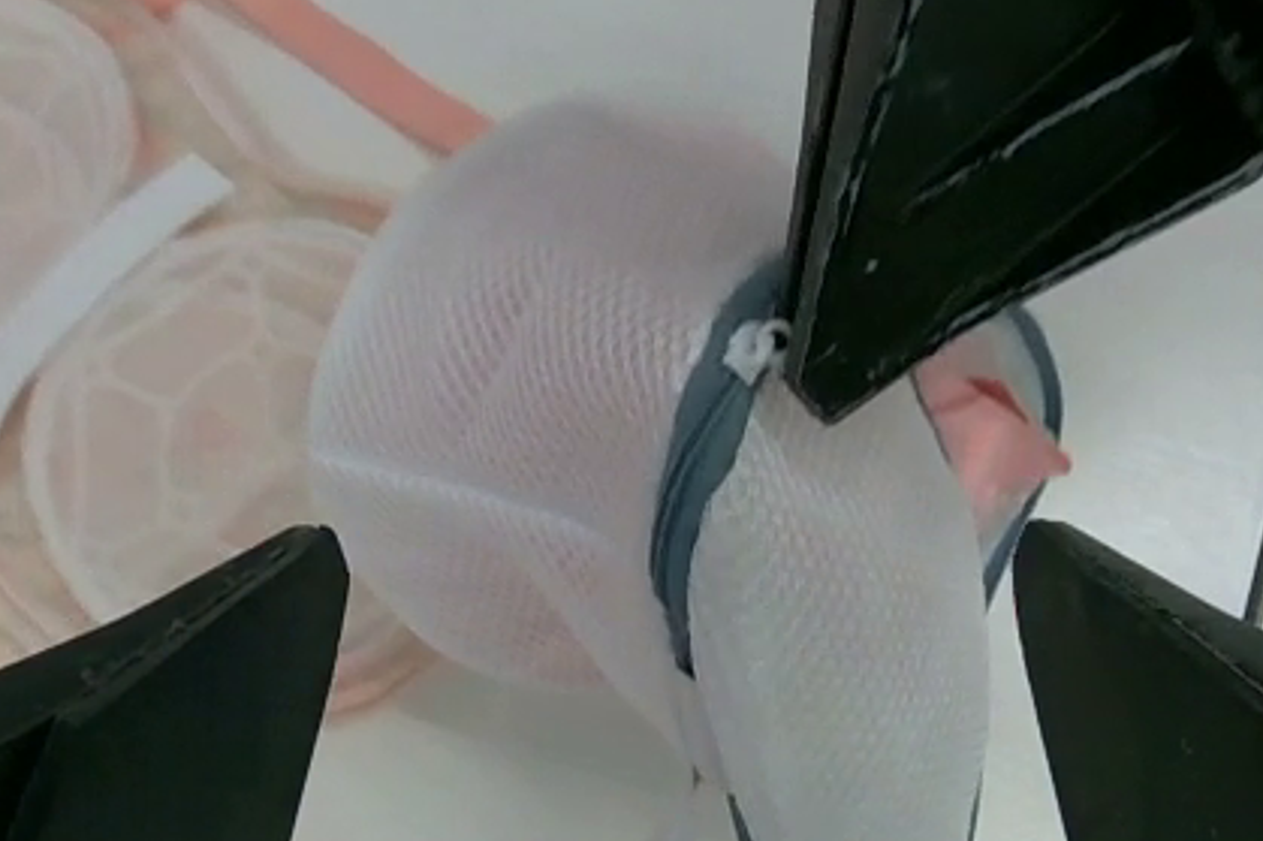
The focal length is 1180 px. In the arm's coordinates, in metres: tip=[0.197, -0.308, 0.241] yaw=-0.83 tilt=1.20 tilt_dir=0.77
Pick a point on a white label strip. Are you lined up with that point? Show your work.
White label strip: pixel (185, 191)
Spot straight below the gripper: (700, 625)
Offset right in the picture ≈ -0.182 m
Offset up in the picture ≈ 0.167 m
Picture right, in the arm's axes = (cos(yaw), sin(yaw)) = (cos(-0.83), sin(-0.83)) = (0.675, -0.738)
Picture up, in the arm's axes = (-sin(yaw), cos(yaw)) = (0.738, 0.675)
Move = offset right × picture right + offset up × picture up = -0.182 × (0.675, -0.738) + 0.167 × (0.738, 0.675) = (0.000, 0.247) m
Goal = tip + move = (0.197, -0.308) + (0.000, 0.247) = (0.197, -0.061) m
Length of the move = √(0.000² + 0.247²) = 0.247 m
Lined up (within 0.02 m)? 0.247 ≥ 0.02, so no
